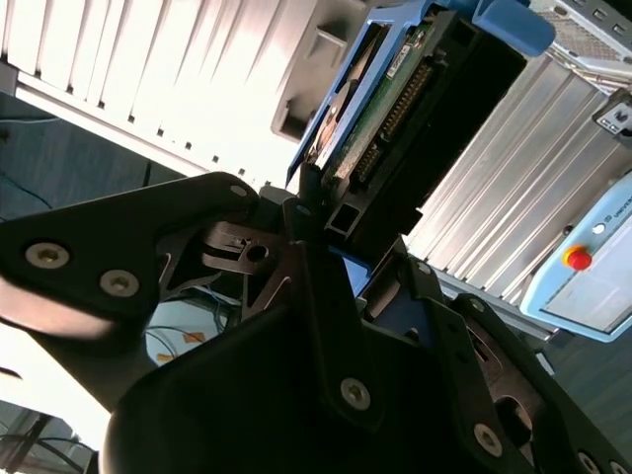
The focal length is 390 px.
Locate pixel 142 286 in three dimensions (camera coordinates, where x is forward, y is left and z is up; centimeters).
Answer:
(7.2, 3.2, -1.0)

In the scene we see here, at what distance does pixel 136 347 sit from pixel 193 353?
0.49 inches

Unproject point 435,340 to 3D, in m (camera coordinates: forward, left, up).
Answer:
(0.092, -0.029, -0.025)

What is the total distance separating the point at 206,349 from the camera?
0.228 feet

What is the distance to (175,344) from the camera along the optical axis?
163.3 centimetres

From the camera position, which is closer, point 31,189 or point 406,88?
point 406,88

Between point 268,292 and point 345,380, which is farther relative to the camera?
point 268,292

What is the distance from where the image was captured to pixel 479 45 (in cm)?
9.9

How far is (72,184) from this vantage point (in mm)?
1442

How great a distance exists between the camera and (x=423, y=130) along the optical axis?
109mm

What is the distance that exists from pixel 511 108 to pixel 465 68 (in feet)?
1.57

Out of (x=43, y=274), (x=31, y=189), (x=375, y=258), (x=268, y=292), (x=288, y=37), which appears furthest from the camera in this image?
(x=31, y=189)

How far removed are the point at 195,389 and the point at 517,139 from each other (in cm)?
57.5

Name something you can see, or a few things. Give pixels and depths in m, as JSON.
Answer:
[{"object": "pale pendant", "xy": [583, 257], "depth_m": 0.554}, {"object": "disk", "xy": [390, 94], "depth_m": 0.116}]

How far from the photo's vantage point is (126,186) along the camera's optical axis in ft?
4.74

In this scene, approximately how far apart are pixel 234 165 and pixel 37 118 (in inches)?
46.51

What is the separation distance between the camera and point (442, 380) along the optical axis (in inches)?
3.21

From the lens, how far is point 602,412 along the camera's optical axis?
6.797ft
